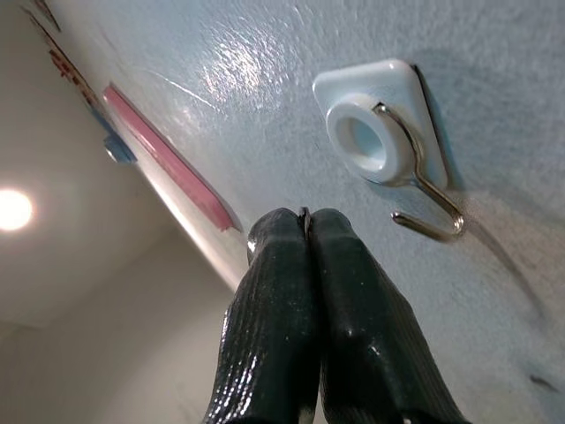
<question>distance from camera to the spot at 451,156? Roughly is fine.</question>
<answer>roughly 0.10 metres</answer>
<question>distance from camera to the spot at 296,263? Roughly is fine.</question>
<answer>roughly 0.07 metres</answer>
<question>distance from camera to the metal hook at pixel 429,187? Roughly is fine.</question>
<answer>roughly 0.11 metres</answer>
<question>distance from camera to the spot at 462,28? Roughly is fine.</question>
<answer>roughly 0.07 metres</answer>
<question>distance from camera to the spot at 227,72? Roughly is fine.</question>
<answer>roughly 0.19 metres</answer>
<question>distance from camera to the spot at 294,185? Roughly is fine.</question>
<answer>roughly 0.21 metres</answer>
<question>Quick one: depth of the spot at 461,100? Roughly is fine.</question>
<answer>roughly 0.08 metres</answer>
